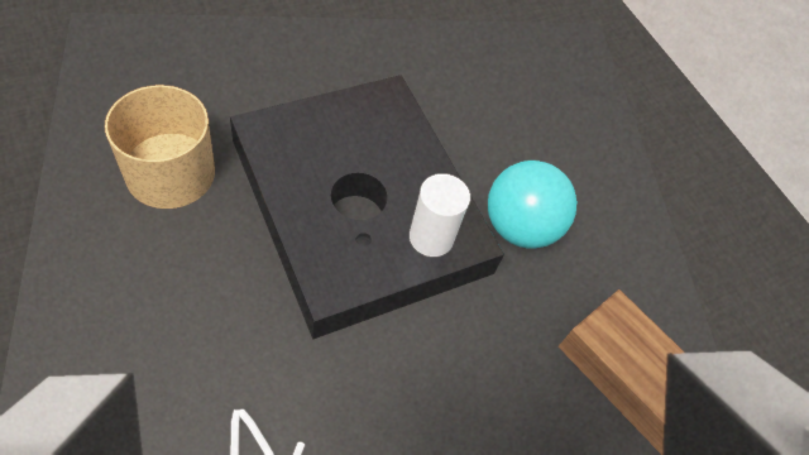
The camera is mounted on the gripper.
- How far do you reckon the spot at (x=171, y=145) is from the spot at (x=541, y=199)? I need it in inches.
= 10
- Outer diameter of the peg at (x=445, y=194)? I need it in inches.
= 1
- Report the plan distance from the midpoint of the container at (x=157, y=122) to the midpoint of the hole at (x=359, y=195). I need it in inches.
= 5
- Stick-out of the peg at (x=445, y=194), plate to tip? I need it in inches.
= 2
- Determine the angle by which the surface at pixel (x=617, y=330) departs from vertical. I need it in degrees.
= 90
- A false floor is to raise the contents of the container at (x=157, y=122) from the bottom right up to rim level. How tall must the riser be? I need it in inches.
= 2
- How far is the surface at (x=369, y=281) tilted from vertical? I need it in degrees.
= 90
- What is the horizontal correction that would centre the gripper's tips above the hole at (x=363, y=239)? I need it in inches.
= 7
